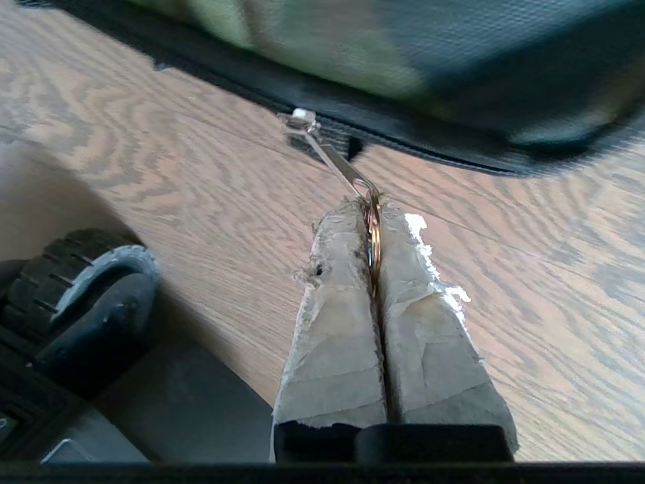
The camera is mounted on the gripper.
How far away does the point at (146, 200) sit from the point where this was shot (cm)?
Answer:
43.6
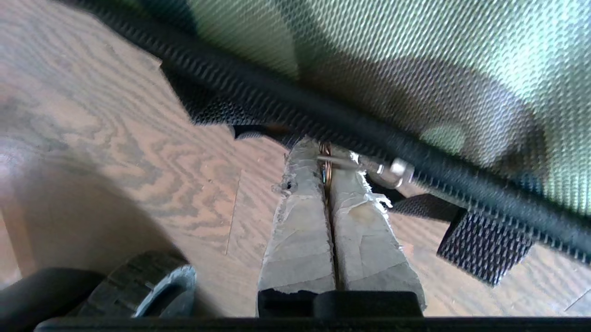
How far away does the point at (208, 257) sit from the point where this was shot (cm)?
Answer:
38.1
